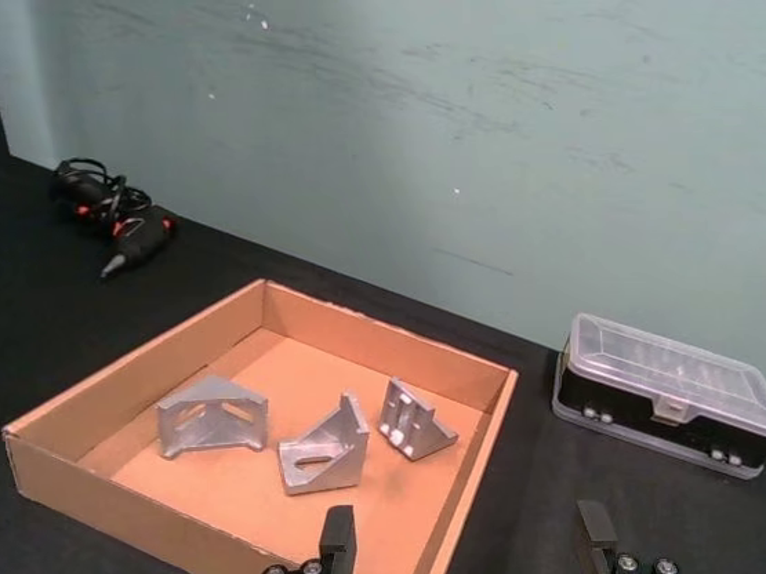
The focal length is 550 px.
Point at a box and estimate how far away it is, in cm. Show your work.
Location: (221, 490)
Edge pixels: (85, 379), (464, 521)
Span in pixels = √((464 - 85)² + (521 - 379)²) = 405 px
Physical span ≈ 20.1 cm
Depth = focal length × physical span / span in pixels = 550 × 20.1 / 405 = 27.3 cm
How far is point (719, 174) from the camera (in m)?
0.63
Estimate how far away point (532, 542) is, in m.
0.30
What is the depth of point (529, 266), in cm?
75.6
